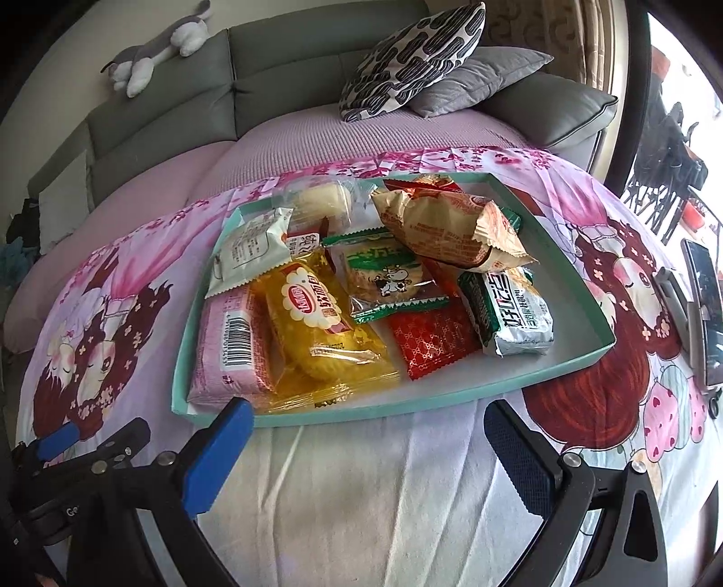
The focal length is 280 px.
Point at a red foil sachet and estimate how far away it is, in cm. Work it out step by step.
Position in the image: (429, 339)
Edges: (424, 310), (447, 365)
Apparent size = √((447 − 424)² + (365 − 310)²) = 60 px
True size ≈ 3.8 cm
Distance from the camera = focal length × true size / apparent size = 280 × 3.8 / 60 = 17.7 cm
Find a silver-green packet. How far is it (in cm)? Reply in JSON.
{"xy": [511, 312], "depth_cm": 14.7}
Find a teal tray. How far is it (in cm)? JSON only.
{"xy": [538, 374], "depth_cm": 13.3}
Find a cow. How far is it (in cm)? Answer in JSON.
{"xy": [384, 276], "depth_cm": 16.9}
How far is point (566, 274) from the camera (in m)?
0.178
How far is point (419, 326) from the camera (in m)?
0.174
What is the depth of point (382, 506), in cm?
12.3
